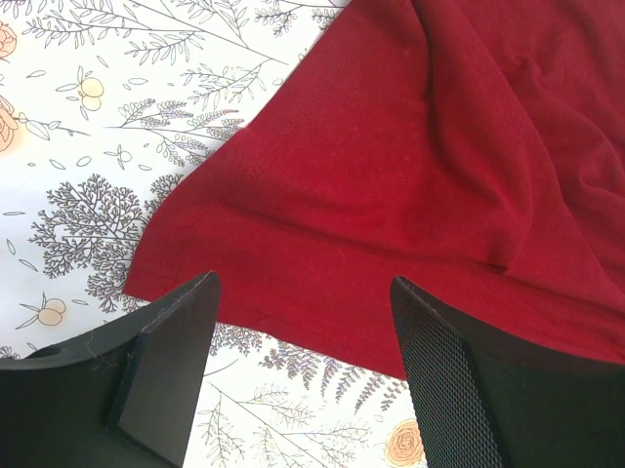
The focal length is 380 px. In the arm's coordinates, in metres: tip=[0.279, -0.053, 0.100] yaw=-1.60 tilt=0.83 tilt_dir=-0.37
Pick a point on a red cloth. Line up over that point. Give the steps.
Red cloth: pixel (439, 148)
Spot straight below the gripper: (256, 255)
Gap right in the image: about 0.117 m
Gap up in the image: about 0.064 m
Image right, in the arm's axes = (cos(yaw), sin(yaw)) = (cos(-1.60), sin(-1.60)) = (-0.029, -1.000)
Image up, in the arm's axes = (-sin(yaw), cos(yaw)) = (1.000, -0.029)
Move = gap right * image right + gap up * image up = 0.117 * (-0.029, -1.000) + 0.064 * (1.000, -0.029) = (0.061, -0.119) m
Goal = tip + move = (0.279, -0.053) + (0.061, -0.119) = (0.340, -0.172) m
Length of the move = sqrt(0.061^2 + (-0.119)^2) = 0.134 m
Lined up to begin with (within 0.02 m)? 0.134 >= 0.02, so no
